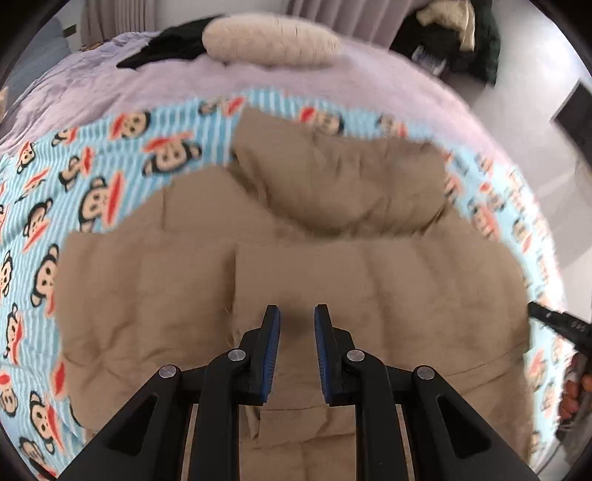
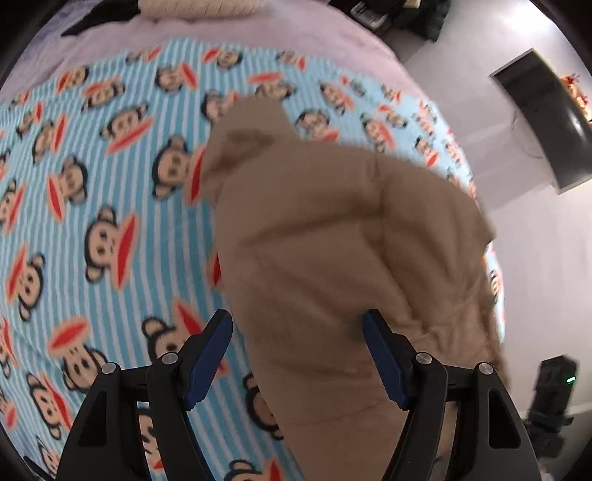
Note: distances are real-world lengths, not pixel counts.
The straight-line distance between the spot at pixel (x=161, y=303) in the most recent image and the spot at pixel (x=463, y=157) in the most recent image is 759mm.
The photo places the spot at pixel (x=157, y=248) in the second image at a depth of 190mm.
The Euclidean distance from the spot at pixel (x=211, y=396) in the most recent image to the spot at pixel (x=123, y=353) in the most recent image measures 94mm.
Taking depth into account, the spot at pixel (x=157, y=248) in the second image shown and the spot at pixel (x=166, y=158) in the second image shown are 104mm apart.
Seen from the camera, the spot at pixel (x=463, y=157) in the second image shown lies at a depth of 495mm.
